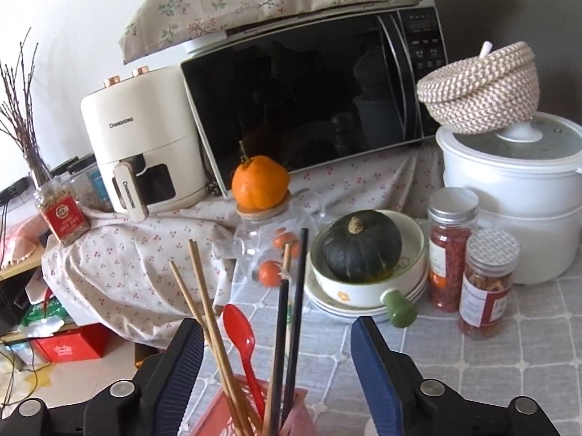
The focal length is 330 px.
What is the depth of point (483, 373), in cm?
27.4
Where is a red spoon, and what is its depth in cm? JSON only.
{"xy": [238, 327], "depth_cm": 24.8}
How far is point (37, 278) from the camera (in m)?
0.753
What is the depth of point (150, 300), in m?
0.645
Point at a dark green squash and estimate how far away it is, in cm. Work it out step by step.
Position in the image: (362, 245)
Edge pixels: (322, 253), (401, 241)
Apparent span = sqrt((401 - 322)^2 + (253 - 241)^2) = 80 px
Real span ≈ 9.8 cm
Depth = focal length * real span / apparent span = 330 * 9.8 / 80 = 40.4 cm
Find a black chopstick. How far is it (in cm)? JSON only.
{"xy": [290, 382], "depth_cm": 21.5}
